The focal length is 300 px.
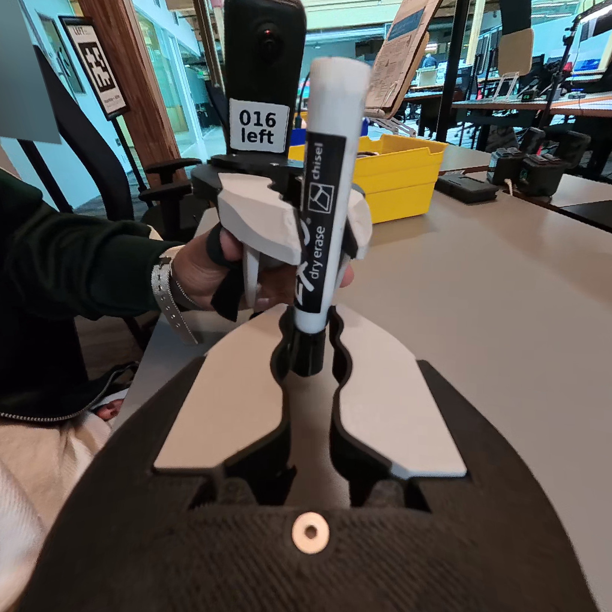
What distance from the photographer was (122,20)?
137.0 cm

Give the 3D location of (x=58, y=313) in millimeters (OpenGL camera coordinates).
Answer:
(-263, -10, -329)

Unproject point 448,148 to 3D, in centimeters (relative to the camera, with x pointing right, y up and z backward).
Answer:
(44.4, 48.2, -96.1)

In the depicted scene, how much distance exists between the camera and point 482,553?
45 mm

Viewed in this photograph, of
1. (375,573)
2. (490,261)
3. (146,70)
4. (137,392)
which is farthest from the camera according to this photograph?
(146,70)

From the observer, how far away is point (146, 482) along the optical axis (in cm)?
6.0

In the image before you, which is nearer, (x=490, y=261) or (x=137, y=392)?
(x=137, y=392)

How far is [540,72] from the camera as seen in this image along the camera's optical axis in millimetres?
2398

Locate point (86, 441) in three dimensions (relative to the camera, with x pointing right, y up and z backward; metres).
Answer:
(-0.193, -0.121, -0.263)

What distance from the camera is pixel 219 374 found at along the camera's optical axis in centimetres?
8.8

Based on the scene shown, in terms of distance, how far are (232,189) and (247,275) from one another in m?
0.037

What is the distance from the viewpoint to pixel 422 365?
0.092 metres

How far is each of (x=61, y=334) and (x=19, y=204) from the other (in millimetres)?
139

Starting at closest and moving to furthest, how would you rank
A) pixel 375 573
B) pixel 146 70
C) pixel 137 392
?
pixel 375 573
pixel 137 392
pixel 146 70

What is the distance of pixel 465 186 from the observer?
55.9 cm

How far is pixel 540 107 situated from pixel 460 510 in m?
2.558

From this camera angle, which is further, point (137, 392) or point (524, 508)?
point (137, 392)

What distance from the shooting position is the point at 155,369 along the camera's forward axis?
27.4cm

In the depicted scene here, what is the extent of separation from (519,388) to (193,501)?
23.6 centimetres

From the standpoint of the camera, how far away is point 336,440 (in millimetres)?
73

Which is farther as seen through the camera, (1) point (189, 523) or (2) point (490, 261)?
(2) point (490, 261)

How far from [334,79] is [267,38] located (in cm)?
12.7

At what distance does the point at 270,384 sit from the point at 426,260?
0.357 m
